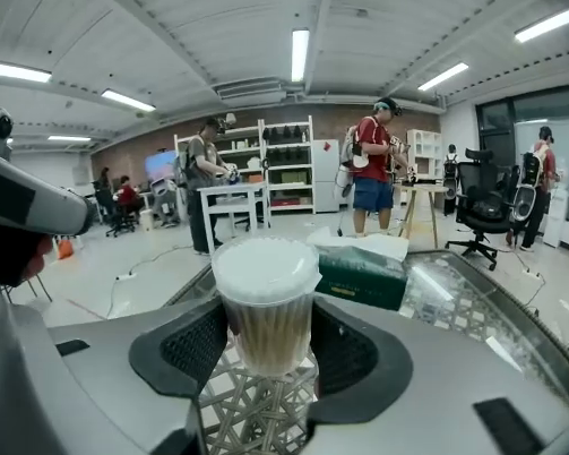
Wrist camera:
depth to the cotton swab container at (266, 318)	0.07 m
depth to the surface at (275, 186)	3.48 m
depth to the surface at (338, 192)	1.81 m
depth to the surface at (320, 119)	3.50 m
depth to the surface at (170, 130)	3.58 m
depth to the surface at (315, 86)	3.09 m
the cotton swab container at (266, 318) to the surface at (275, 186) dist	3.53 m
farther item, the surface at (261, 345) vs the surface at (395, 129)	the surface at (395, 129)
